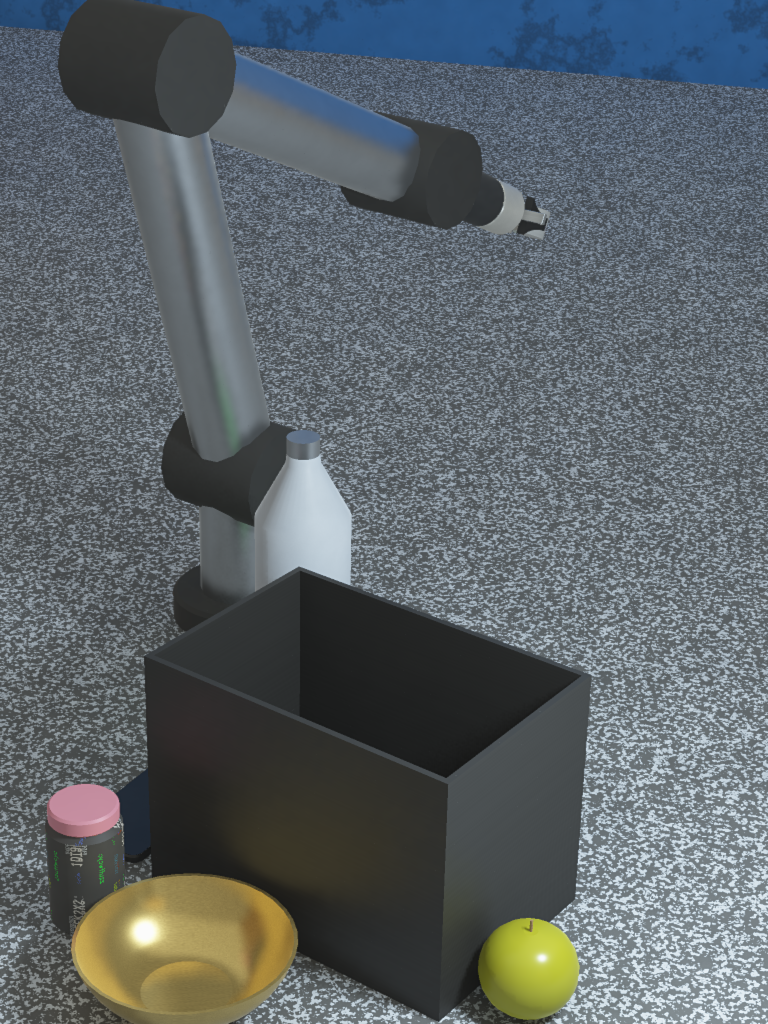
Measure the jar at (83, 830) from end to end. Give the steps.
Actual size ≈ 10.0 cm
Endpoints: (81, 784), (89, 909)
Size in the image = √((89 − 81)² + (909 − 784)²) = 125 px
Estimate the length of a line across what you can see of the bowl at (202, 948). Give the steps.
Actual size ≈ 17.4 cm
Endpoints: (71, 948), (296, 948)
Size in the image = 296 − 71 = 225 px
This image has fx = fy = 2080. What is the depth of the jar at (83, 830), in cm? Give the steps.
Distance = focal length × actual size ÷ size in the image = 2080 × 10.0 ÷ 125 = 166.4 cm
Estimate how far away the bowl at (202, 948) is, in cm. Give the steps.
Distance = focal length × actual size ÷ size in the image = 2080 × 17.4 ÷ 225 = 160.9 cm
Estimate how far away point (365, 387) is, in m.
2.761
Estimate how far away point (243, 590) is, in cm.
213.7
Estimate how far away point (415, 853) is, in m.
1.567
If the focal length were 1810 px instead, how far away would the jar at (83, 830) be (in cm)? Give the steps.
Distance = focal length × actual size ÷ size in the image = 1810 × 10.0 ÷ 125 = 144.8 cm
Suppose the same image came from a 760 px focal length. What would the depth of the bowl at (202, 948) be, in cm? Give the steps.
Distance = focal length × actual size ÷ size in the image = 760 × 17.4 ÷ 225 = 58.8 cm
